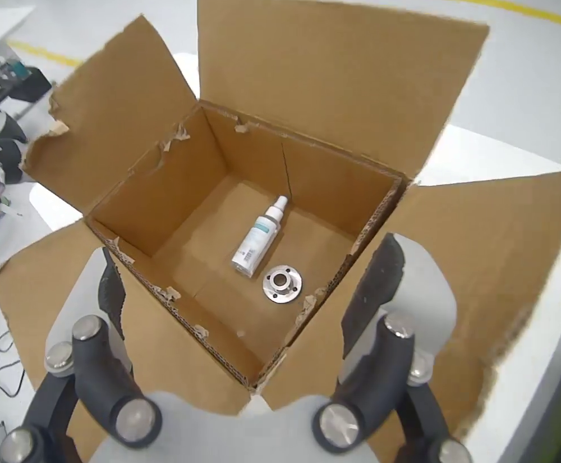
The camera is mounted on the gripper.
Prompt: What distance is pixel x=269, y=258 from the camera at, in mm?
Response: The depth is 421 mm.

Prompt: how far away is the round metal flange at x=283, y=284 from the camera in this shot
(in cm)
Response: Close to 38.9 cm.

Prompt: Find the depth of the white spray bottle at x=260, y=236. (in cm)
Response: 39.8 cm or so.

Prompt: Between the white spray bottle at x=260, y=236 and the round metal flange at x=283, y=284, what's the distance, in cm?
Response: Estimated: 7.7 cm.

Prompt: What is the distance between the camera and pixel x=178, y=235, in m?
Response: The depth is 0.463 m.

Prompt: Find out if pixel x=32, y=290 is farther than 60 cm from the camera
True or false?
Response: False.

